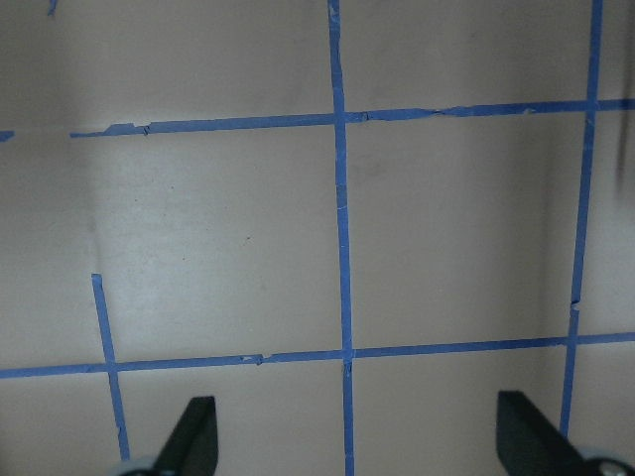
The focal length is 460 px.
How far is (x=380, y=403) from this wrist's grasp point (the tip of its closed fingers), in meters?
0.36

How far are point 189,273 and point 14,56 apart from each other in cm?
24.9

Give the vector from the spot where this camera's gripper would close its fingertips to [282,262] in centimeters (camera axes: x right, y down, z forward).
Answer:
(-4.9, -3.4, 29.8)

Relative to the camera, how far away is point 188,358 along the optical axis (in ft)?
1.57

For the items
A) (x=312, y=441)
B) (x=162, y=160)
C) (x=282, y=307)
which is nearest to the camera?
(x=162, y=160)

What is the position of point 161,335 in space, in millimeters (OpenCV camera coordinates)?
(-162, 100, 472)

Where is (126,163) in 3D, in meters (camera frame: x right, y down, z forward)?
(-0.181, -0.070, 0.433)

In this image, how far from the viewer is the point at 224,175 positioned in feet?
1.44

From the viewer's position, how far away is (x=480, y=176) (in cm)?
44.4

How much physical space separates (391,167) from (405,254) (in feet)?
0.29

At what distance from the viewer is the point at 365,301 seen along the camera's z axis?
0.47 m

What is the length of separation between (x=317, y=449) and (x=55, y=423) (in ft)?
0.93

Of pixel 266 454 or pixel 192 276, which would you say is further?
pixel 266 454

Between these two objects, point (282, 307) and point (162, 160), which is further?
point (282, 307)

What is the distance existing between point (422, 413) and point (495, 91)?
33.8cm

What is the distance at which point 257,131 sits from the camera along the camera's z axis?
0.43 metres

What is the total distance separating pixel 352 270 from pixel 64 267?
0.28 m

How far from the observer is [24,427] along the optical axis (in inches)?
19.41

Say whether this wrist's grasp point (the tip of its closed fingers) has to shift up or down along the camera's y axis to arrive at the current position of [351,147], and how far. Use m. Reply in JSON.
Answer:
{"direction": "up", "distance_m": 0.143}

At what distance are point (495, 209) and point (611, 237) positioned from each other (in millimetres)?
124

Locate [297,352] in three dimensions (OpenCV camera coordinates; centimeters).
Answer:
(-2.3, 11.9, 48.1)

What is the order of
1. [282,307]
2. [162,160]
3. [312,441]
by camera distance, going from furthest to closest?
[312,441] > [282,307] > [162,160]

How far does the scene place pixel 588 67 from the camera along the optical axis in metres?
0.42

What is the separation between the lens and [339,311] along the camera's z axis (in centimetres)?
47.1

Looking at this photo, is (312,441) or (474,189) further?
(312,441)

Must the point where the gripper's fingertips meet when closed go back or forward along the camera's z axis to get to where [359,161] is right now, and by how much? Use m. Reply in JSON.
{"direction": "forward", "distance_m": 0.277}

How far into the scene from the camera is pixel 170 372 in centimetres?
48.2
